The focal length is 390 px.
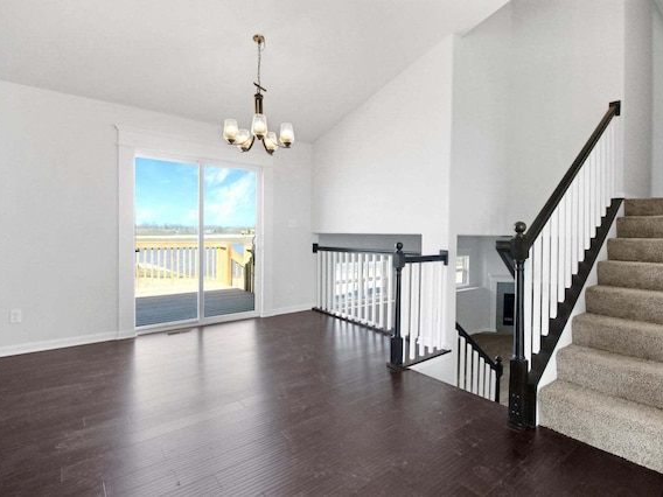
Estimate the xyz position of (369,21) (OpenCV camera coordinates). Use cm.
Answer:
(36, -212, 364)

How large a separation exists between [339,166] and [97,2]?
3.07m

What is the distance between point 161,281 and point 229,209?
1244mm

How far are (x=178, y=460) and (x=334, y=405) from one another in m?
1.04

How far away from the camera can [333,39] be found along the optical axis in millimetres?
3794

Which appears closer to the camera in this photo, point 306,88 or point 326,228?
point 306,88

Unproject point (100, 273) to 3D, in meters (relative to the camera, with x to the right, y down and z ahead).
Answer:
(-2.46, 0.27, 4.30)

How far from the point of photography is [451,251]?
3993 mm

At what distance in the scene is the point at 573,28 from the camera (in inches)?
165

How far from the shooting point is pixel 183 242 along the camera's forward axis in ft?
16.3

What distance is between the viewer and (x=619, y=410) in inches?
84.2

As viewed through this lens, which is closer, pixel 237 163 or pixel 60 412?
pixel 60 412

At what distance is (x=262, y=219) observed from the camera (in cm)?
540

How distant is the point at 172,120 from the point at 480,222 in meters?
3.74

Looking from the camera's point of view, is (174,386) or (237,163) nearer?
(174,386)

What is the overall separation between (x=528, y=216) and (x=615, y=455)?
9.84ft

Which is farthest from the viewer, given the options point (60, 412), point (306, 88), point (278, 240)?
point (278, 240)

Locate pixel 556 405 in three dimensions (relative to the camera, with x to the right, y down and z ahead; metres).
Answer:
(1.37, 0.96, 2.32)

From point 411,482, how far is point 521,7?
5.21 meters

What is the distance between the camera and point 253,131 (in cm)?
331

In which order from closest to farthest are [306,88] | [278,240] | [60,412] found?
[60,412], [306,88], [278,240]

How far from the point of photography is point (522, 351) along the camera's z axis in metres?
2.47

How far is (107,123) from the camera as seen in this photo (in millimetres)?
4274
